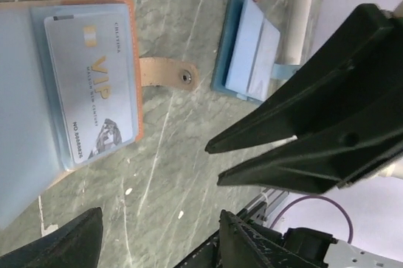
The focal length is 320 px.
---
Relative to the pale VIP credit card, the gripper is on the right.
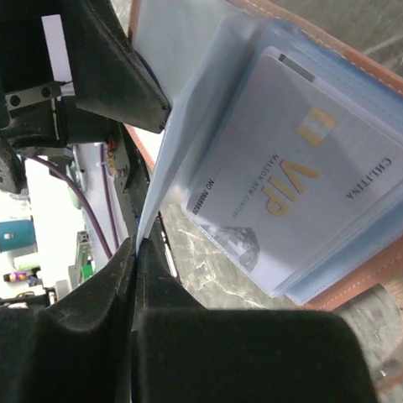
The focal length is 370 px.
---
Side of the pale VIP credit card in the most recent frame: right.
